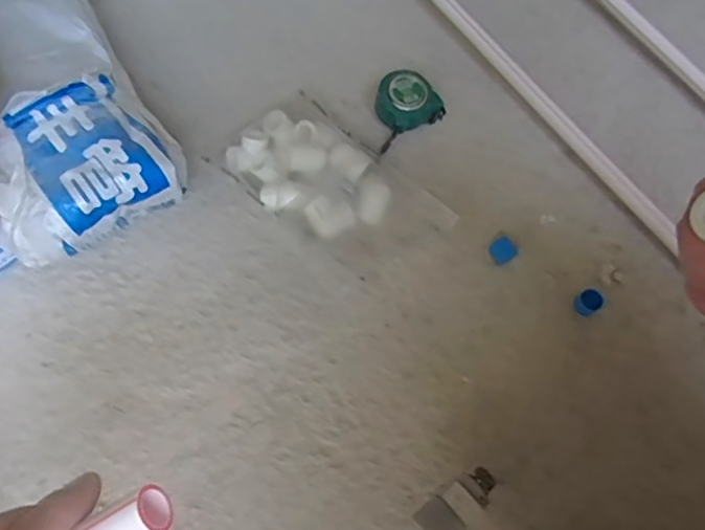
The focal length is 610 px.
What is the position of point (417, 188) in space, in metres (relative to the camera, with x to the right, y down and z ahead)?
(0.069, -0.081, 0.646)

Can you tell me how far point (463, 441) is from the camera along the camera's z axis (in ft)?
1.87

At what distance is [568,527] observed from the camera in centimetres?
53.6

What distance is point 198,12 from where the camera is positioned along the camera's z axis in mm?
773

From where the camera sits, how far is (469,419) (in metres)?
0.58

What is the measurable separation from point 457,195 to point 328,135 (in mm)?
153

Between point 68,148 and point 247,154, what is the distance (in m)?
0.18

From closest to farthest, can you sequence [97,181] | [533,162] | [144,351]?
[97,181] < [144,351] < [533,162]

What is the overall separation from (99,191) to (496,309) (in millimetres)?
390

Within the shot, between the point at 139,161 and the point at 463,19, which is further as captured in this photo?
the point at 463,19

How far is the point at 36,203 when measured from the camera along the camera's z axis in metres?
0.52

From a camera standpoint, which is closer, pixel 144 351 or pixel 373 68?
pixel 144 351

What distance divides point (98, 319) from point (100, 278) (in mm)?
46

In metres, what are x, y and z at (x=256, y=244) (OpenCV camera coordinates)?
(-0.101, -0.022, 0.648)

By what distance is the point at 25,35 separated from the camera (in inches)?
23.16

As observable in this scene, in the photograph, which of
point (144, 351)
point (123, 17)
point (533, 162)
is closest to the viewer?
point (144, 351)

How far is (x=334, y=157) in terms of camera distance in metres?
0.65

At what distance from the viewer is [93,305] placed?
2.034ft

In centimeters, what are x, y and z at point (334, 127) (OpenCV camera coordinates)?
(-2.0, -14.7, 65.5)

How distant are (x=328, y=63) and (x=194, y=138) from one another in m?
0.18

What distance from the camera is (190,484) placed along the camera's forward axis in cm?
55.4

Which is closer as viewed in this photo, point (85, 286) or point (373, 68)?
point (85, 286)

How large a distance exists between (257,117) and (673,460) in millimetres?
547
